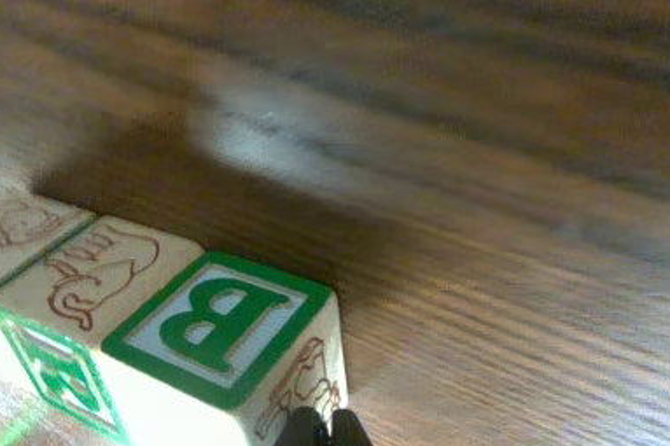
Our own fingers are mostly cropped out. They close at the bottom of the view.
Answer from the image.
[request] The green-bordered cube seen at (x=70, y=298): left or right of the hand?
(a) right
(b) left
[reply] (b) left
